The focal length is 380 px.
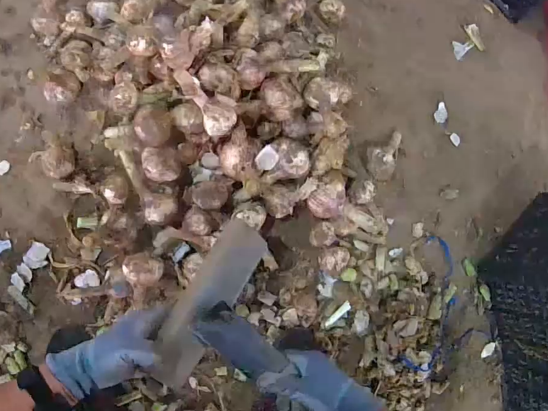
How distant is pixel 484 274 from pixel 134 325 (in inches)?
27.36

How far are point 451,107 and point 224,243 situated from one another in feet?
1.94

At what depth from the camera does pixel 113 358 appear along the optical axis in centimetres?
31.3

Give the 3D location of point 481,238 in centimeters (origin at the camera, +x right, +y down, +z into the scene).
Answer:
(44.5, 7.5, 70.4)

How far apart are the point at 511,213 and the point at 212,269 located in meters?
0.71

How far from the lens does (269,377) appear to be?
408 mm

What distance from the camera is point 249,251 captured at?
422 millimetres

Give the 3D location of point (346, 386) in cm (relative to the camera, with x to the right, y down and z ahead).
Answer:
(9.6, 20.9, 39.9)

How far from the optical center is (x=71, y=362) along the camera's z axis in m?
0.30

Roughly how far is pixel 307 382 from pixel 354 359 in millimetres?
243

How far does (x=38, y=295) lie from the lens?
49.7cm

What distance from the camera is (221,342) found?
390 millimetres

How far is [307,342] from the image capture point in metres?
0.58

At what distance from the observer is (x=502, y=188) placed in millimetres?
741

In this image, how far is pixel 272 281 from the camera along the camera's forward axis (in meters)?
0.59

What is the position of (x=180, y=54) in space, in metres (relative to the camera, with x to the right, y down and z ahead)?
(-0.112, -0.193, 0.441)
